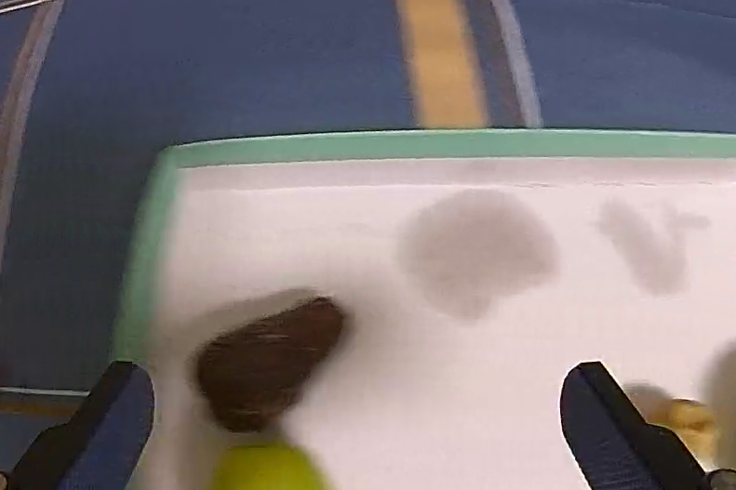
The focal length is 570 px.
### Width across the brown fruit at x=254, y=370, please. Tell me briefly.
Somewhere near 28mm.

### What's your best estimate of how long the brown fruit at x=254, y=370 is? Answer in a sentence.
I'd say 46mm.

